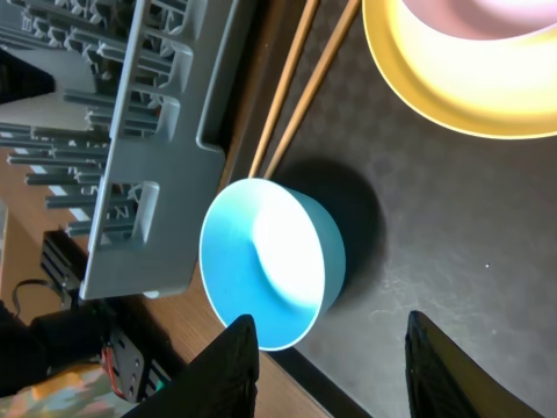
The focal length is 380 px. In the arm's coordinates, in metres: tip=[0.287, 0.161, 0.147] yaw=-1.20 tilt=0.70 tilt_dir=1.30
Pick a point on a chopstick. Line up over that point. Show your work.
Chopstick: at (309, 87)
Going straight down, the gripper lands at: (472, 258)
Gap right in the picture ≈ -0.122 m
Gap up in the picture ≈ 0.120 m
Picture right, in the arm's axes = (cos(yaw), sin(yaw)) = (cos(-1.20), sin(-1.20)) = (0.362, -0.932)
Picture up, in the arm's axes = (-sin(yaw), cos(yaw)) = (0.932, 0.362)
Move = gap right × picture right + gap up × picture up = -0.122 × (0.362, -0.932) + 0.120 × (0.932, 0.362) = (0.068, 0.157) m
Target = tip + move = (0.287, 0.161) + (0.068, 0.157) = (0.355, 0.318) m
Length of the move = √(0.068² + 0.157²) = 0.171 m
Lined up before the move (within 0.02 m)? 0.171 ≥ 0.02, so no
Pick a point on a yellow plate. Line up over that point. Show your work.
Yellow plate: at (490, 93)
Going straight down, the gripper lands at: (472, 258)
Gap right in the picture ≈ 0.009 m
Gap up in the picture ≈ 0.097 m
Picture right, in the arm's axes = (cos(yaw), sin(yaw)) = (cos(-1.20), sin(-1.20)) = (0.362, -0.932)
Picture up, in the arm's axes = (-sin(yaw), cos(yaw)) = (0.932, 0.362)
Move = gap right × picture right + gap up × picture up = 0.009 × (0.362, -0.932) + 0.097 × (0.932, 0.362) = (0.094, 0.027) m
Target = tip + move = (0.287, 0.161) + (0.094, 0.027) = (0.381, 0.188) m
Length of the move = √(0.094² + 0.027²) = 0.098 m
Lined up before the move (within 0.02 m)? 0.098 ≥ 0.02, so no
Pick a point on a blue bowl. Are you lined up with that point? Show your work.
Blue bowl: at (270, 261)
Going straight down, the gripper lands at: (472, 258)
Gap right in the picture ≈ -0.165 m
Gap up in the picture ≈ -0.019 m
Picture right, in the arm's axes = (cos(yaw), sin(yaw)) = (cos(-1.20), sin(-1.20)) = (0.362, -0.932)
Picture up, in the arm's axes = (-sin(yaw), cos(yaw)) = (0.932, 0.362)
Move = gap right × picture right + gap up × picture up = -0.165 × (0.362, -0.932) + (-0.019) × (0.932, 0.362) = (-0.077, 0.147) m
Target = tip + move = (0.287, 0.161) + (-0.077, 0.147) = (0.210, 0.308) m
Length of the move = √((-0.077)² + 0.147²) = 0.166 m
Lined up (within 0.02 m)? 0.166 ≥ 0.02, so no
